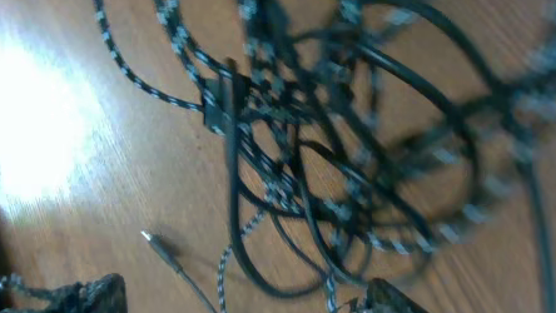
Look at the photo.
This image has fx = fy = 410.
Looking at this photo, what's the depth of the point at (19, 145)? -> I'd estimate 39.0 cm.
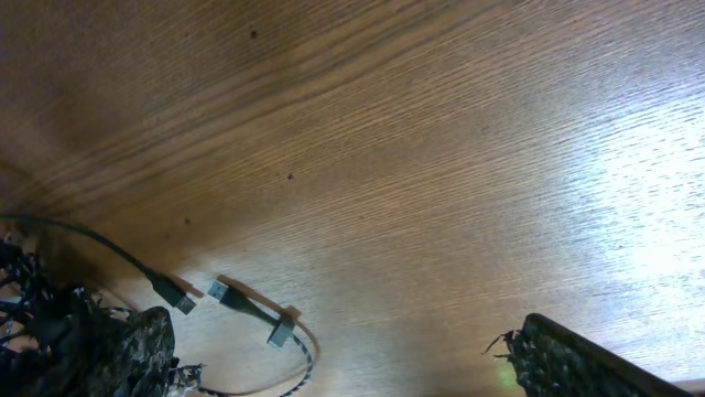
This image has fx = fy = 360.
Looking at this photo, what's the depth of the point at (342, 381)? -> I'd estimate 33.7 cm.
